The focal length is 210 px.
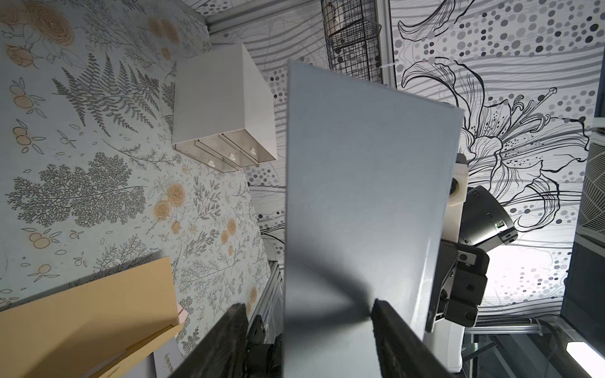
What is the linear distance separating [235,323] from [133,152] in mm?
339

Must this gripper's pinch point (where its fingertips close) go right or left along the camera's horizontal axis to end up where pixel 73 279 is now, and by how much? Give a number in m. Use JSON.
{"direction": "left", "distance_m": 0.255}

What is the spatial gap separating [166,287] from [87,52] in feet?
1.034

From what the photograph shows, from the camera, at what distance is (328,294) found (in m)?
0.083

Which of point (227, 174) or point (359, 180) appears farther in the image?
point (227, 174)

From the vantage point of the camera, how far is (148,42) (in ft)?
1.194

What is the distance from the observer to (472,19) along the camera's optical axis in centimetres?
52.0

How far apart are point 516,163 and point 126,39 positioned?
90.8cm

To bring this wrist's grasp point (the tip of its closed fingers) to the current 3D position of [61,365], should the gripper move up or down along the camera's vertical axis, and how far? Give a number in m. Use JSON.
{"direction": "down", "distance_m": 0.111}

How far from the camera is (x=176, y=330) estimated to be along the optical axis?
12.53 inches

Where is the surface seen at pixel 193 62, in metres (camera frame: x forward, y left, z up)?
(0.414, 0.220, 0.233)

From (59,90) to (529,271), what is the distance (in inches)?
44.36

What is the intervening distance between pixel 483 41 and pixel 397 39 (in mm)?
206

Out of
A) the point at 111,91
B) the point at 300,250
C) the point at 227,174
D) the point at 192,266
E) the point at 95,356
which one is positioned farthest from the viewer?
the point at 227,174

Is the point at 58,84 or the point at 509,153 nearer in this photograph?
the point at 58,84

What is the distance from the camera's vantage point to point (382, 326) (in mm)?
77

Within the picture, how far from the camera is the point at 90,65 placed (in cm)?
27.3

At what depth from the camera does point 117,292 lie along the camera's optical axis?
0.866 feet

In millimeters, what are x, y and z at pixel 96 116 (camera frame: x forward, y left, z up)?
(272, 268, 88)

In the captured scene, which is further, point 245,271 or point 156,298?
point 245,271

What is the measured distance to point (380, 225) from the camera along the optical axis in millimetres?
86

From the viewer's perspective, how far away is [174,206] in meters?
0.372

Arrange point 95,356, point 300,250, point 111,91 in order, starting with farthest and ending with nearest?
1. point 111,91
2. point 95,356
3. point 300,250

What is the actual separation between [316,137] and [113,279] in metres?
0.330

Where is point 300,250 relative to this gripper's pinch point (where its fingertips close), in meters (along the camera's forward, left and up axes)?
(-0.019, 0.002, 0.030)

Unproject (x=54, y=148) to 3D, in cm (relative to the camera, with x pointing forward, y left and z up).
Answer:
(22.8, 27.1, 4.2)

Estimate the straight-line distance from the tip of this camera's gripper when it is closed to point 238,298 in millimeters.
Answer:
501
